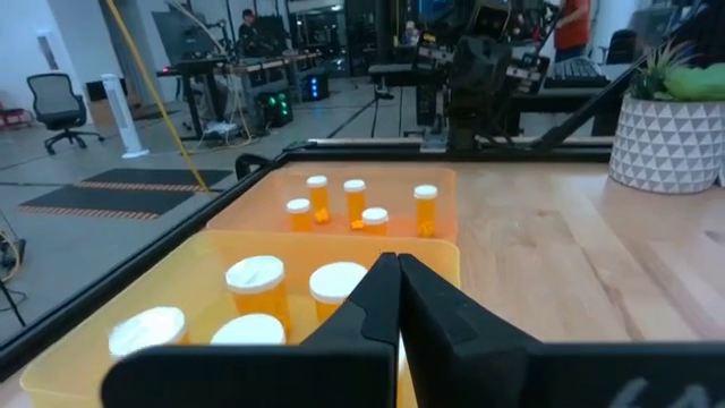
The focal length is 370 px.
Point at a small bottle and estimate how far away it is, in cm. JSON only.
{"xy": [318, 180], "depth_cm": 48.1}
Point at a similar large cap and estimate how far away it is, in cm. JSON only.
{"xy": [154, 328], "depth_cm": 23.4}
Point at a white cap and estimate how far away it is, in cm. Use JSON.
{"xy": [335, 279], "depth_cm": 26.9}
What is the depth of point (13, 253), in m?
2.265
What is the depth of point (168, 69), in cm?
382.4
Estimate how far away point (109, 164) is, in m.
3.922
